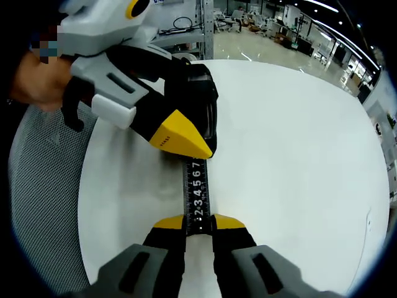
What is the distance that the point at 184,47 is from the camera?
1457 millimetres

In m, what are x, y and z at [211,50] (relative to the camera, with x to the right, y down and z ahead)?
(0.065, -0.580, 0.563)

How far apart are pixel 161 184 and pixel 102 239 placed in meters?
0.122

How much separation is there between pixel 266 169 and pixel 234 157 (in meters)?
0.042

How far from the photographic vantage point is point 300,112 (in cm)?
18.1

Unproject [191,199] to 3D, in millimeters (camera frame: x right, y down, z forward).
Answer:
(-8, 42, 115)

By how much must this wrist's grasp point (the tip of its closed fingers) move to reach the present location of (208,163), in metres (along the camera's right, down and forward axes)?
(0.005, -0.051, 0.024)

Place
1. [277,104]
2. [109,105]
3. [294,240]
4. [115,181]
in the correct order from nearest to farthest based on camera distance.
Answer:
[109,105], [294,240], [115,181], [277,104]

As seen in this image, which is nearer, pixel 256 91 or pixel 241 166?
pixel 241 166

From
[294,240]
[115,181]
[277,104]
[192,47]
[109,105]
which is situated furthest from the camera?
[192,47]

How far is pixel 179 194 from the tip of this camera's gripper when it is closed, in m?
0.034

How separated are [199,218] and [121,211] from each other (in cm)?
9.7

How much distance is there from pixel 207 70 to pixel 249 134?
10.0 centimetres

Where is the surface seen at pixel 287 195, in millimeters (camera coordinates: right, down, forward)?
(105, 51, 126)

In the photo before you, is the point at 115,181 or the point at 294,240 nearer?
the point at 294,240

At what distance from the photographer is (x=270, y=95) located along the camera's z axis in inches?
7.78

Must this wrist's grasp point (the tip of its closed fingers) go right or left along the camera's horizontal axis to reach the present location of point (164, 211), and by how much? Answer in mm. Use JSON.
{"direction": "left", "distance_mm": 43}

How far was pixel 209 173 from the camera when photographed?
0.145 meters

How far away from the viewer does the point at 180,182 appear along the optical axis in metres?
0.141

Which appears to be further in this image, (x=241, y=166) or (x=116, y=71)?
(x=241, y=166)

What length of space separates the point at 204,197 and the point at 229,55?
2.522m

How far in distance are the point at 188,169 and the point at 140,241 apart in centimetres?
10.3

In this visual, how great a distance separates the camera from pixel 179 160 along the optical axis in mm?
153

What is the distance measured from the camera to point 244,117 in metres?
0.176

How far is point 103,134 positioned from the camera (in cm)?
17.9

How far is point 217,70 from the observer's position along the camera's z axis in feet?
0.767

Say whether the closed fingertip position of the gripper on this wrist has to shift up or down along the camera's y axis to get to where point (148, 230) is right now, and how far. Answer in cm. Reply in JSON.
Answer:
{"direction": "down", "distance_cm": 2.3}
